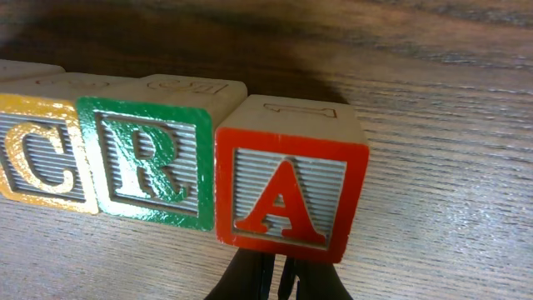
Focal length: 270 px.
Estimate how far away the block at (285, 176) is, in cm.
5.5
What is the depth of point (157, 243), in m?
0.113
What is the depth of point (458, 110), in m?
0.072
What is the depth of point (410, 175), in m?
0.082
